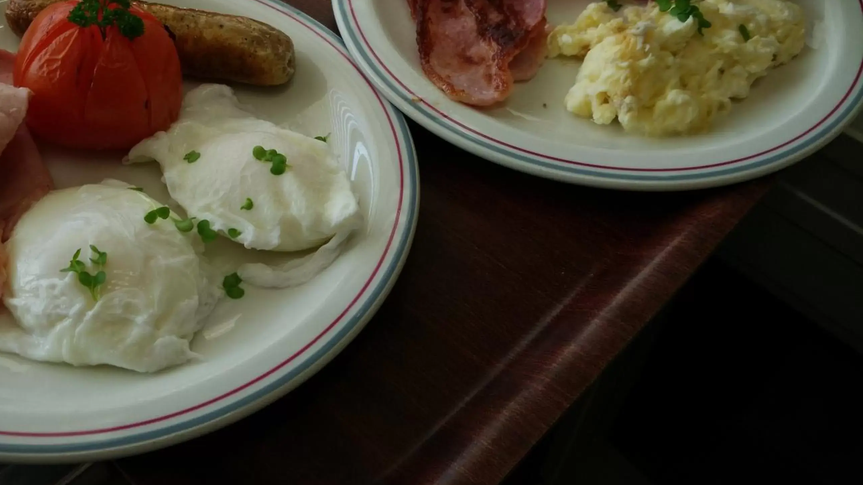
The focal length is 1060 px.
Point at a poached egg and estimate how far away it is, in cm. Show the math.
Pixel: (128, 289)
Endpoints: (7, 277), (219, 289)
Size in pixels = √((219 − 7)² + (289 − 277)²) = 212 px
Physical size ≈ 7.7 cm
Depth = focal length × physical size ÷ size in pixels = 1060 × 7.7 ÷ 212 = 38.5 cm
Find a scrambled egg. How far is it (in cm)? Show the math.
Pixel: (675, 58)
Endpoints: (566, 94), (802, 29)
Size in pixels = √((802 − 566)² + (94 − 29)²) = 245 px
Physical size ≈ 10.8 cm
Depth = focal length × physical size ÷ size in pixels = 1060 × 10.8 ÷ 245 = 46.7 cm
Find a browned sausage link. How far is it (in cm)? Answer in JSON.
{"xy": [191, 38], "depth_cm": 46.2}
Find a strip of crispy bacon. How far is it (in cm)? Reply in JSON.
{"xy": [473, 15], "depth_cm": 49.9}
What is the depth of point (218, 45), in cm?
46.1
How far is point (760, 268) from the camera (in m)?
0.641
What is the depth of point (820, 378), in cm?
61.0
